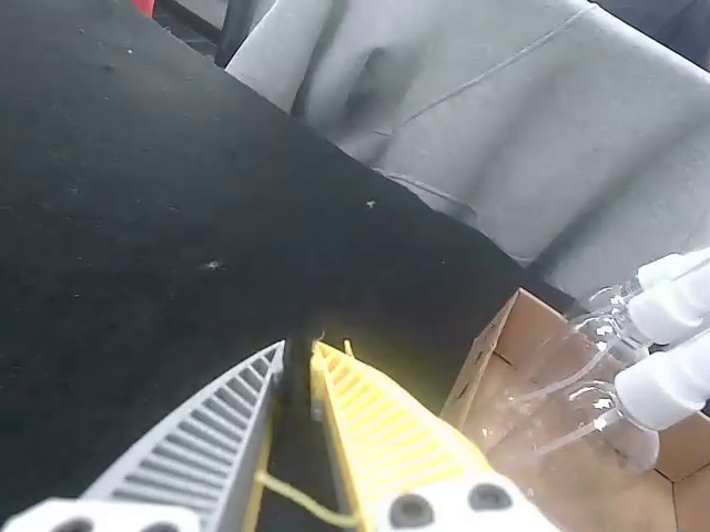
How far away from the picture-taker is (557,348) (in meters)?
0.264

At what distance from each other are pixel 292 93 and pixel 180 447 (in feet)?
2.007

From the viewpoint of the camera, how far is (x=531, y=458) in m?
0.282

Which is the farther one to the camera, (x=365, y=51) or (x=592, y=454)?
(x=365, y=51)

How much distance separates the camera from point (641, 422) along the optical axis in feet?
0.592

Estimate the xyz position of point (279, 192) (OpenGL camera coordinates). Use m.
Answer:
(-0.046, 0.051, -0.370)

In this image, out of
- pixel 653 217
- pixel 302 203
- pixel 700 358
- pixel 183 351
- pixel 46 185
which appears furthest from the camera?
pixel 653 217

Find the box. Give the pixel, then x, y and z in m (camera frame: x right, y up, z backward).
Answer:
(488,356), at (0.074, -0.048, -0.256)

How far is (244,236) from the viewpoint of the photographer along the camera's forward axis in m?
0.320

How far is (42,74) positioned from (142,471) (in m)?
0.366

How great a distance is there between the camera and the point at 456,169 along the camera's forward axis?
24.96 inches

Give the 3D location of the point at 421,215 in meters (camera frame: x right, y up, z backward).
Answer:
(0.067, 0.039, -0.430)

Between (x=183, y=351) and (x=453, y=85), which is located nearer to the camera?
(x=183, y=351)

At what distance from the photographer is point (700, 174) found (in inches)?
21.50

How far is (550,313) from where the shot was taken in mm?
312

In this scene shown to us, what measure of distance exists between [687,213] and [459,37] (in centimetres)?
32.2

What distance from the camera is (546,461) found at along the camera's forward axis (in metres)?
0.285

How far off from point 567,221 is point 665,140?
0.440 feet
